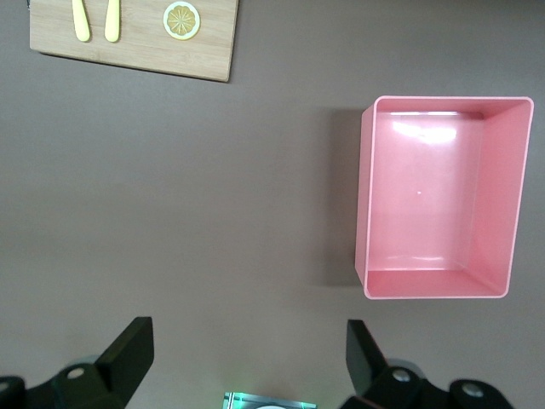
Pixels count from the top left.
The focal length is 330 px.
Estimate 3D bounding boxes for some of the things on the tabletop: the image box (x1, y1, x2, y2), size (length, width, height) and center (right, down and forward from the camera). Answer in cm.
pink plastic bin: [356, 96, 533, 299], [32.4, 24.5, 9.8], [26.8, -1.0, 56.1] cm

